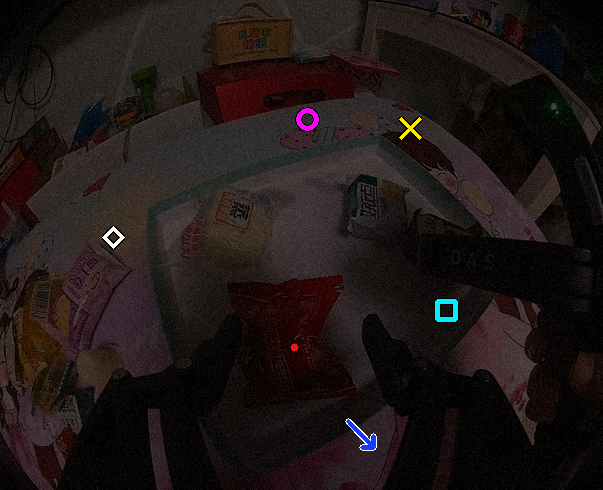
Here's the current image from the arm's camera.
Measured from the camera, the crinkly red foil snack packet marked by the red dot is 0.120 m away.
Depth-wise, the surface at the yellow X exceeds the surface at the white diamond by 0.129 m.
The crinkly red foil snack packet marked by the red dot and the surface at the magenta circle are 0.348 m apart.
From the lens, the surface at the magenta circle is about 0.330 m away.
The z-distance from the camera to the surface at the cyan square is 0.172 m.
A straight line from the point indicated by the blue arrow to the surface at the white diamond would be 0.317 m long.
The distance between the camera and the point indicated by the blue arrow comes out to 0.119 m.
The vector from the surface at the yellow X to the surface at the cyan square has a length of 0.321 m.
